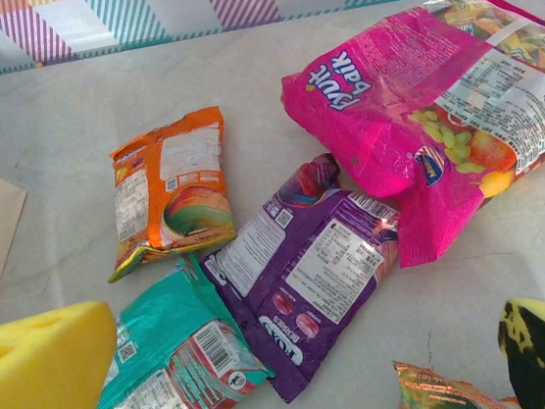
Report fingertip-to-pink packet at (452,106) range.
253 mm

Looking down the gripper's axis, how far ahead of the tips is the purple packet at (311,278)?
151 mm

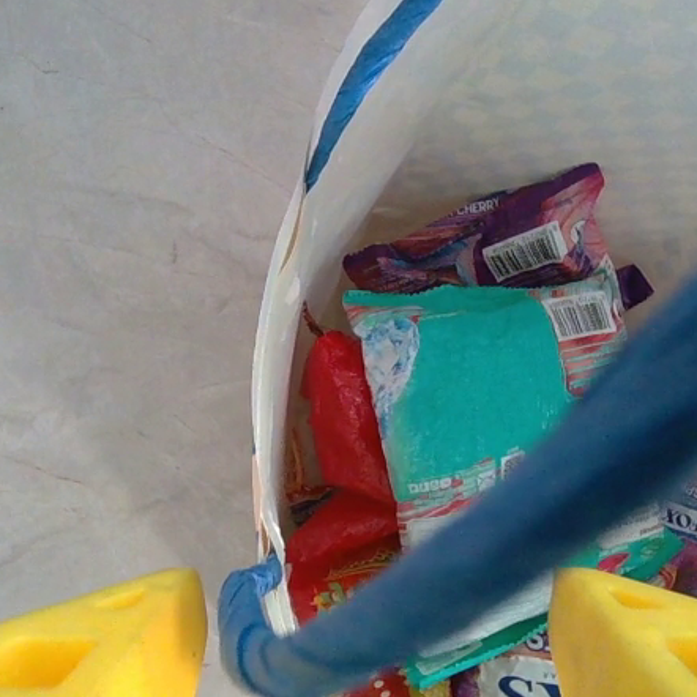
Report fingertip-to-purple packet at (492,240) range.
223 mm

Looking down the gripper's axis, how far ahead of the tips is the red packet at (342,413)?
137 mm

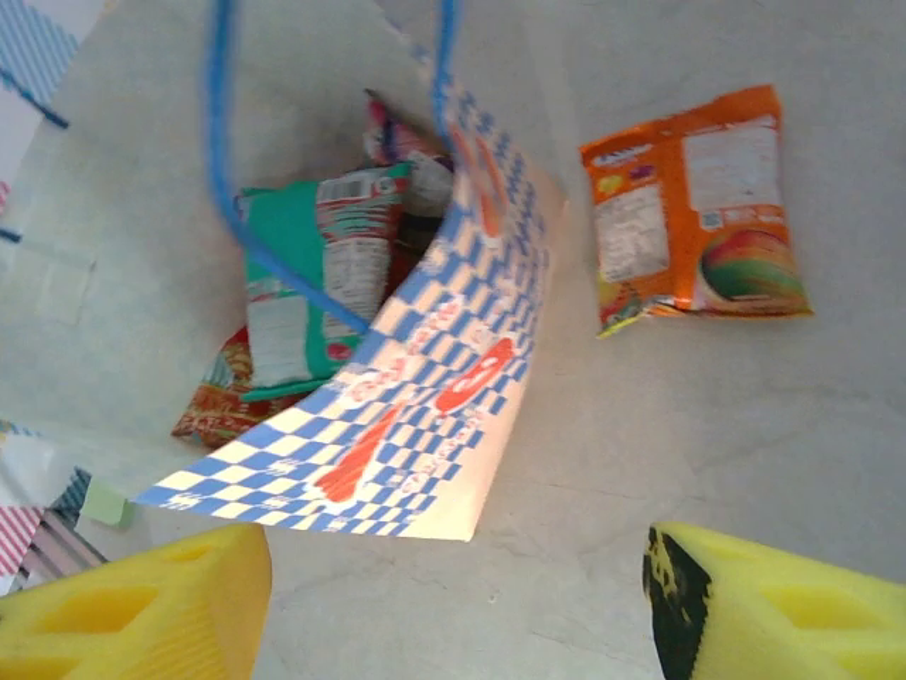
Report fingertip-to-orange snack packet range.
328 mm

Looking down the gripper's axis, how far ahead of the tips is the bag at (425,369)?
121 mm

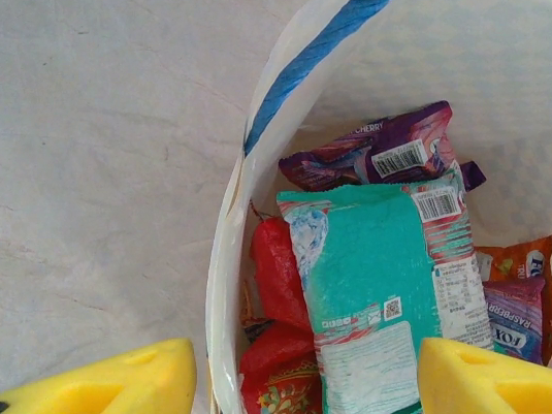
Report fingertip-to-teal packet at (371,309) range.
141 mm

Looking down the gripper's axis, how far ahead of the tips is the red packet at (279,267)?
122 mm

